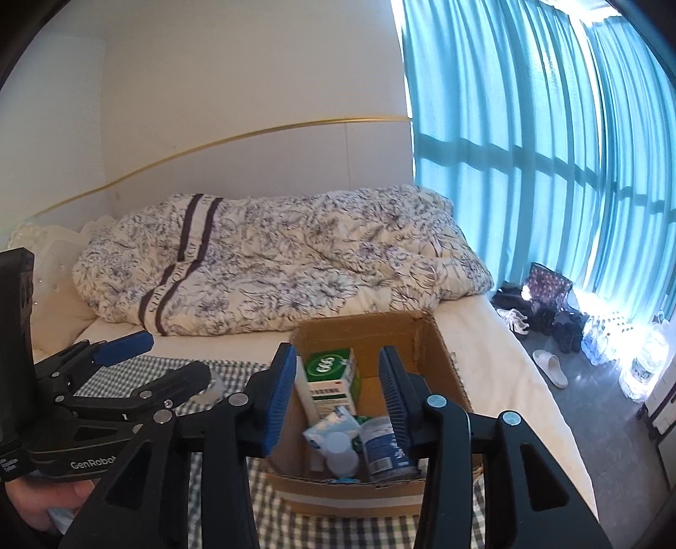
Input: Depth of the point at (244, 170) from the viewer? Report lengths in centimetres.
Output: 122.0
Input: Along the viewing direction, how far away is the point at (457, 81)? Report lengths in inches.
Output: 38.6
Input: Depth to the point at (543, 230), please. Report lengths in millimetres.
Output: 1364
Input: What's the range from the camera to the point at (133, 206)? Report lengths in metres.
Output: 1.304
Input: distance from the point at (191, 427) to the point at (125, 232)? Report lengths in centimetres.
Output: 122.9
